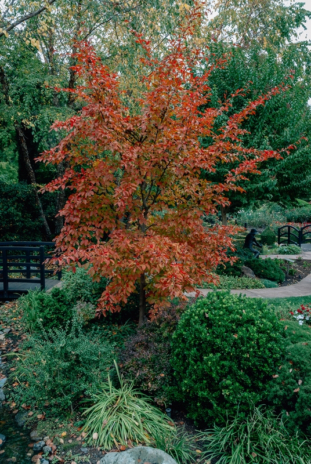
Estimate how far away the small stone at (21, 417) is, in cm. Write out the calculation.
Edges: (21, 411), (21, 426)
True size ≈ 15.5 cm
Apparent size = 426 - 411 = 15 px
Focal length ≈ 320 px
Distance from the camera = focal length * true size / apparent size = 320 * 15.5 / 15 = 330.7 cm
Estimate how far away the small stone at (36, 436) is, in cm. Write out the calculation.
Edges: (31, 431), (40, 440)
True size ≈ 11.8 cm
Apparent size = sqrt((40 - 31)^2 + (440 - 431)^2) = 13 px
Distance from the camera = focal length * true size / apparent size = 320 * 11.8 / 13 = 290.5 cm
